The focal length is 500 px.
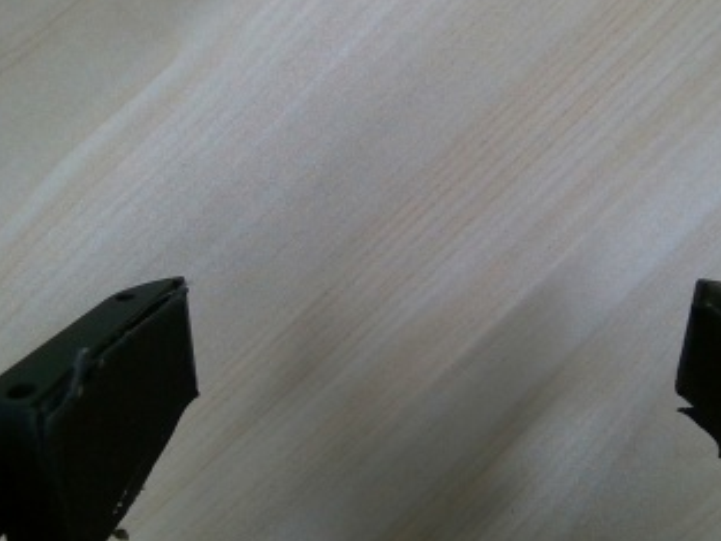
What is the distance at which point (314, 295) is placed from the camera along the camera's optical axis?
126mm

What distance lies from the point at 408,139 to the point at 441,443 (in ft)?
0.25

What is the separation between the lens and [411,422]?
122 mm

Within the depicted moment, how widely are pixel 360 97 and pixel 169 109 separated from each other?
0.05 m

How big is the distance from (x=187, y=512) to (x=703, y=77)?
16.9 centimetres

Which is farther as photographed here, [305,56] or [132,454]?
[305,56]

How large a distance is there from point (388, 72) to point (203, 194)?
0.184 ft

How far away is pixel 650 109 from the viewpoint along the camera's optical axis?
0.12 meters

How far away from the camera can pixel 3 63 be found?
0.14m

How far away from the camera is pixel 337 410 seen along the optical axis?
0.12 metres

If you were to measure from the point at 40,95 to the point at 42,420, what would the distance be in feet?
0.35

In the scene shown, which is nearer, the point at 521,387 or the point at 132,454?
the point at 132,454

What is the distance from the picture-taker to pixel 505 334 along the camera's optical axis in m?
0.12

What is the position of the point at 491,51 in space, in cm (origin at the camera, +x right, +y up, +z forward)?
(3.4, 5.6, 12.6)

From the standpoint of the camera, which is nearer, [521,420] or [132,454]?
[132,454]

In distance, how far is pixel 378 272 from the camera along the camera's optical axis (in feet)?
0.41

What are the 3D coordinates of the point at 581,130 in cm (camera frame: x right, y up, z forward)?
(5.6, 3.6, 12.3)

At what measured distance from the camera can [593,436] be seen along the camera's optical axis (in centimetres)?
11.8

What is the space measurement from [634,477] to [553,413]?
0.082 ft

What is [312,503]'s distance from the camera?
0.12 meters

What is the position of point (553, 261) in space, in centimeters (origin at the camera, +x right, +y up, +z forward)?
(4.8, 0.2, 12.2)
